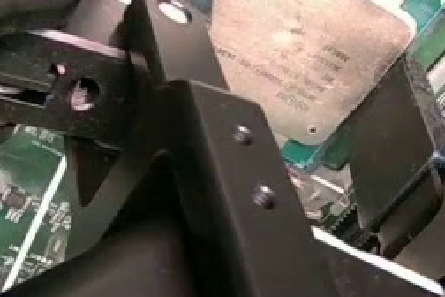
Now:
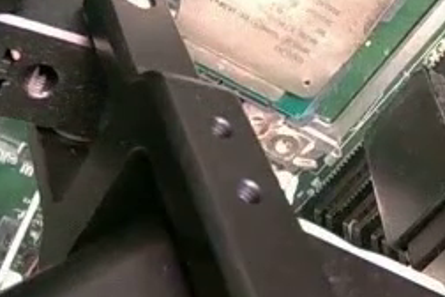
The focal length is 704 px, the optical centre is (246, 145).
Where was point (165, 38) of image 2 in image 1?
moved
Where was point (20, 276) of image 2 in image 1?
out of view
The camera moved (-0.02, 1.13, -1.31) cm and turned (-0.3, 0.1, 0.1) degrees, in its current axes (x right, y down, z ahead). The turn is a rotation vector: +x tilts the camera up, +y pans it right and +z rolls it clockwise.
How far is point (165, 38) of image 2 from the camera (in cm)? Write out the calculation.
In image 1: it moved, so can't triangulate
Estimated depth ≈ 10.9 cm
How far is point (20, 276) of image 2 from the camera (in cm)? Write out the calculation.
In image 1: out of view, so can't triangulate
Estimated depth ≈ 23.2 cm
